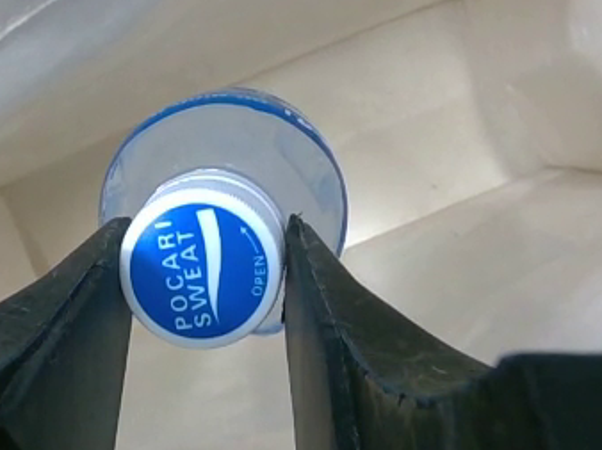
Which of the two, the spot at (82, 194) or the beverage at (219, 152), is further from the camera?
Answer:
spot at (82, 194)
Tell me: the spot at (45, 79) or the spot at (52, 294), which is nearer the camera?
Answer:
spot at (52, 294)
If you measured from the camera, how much farther would the spot at (577, 168) be than the spot at (15, 63)? [m] Digits only.
Answer:
0.159
Estimate how far from the lens the spot at (376, 356) is. [m] Digits only.
Answer:
0.079
What is the true 3D distance from the spot at (577, 168) to the spot at (376, 356)? [m] Digits only.
Answer:
0.324
Could you check if the spot at (535, 40) is closer to the camera than 0.2 m?
Answer:
No.
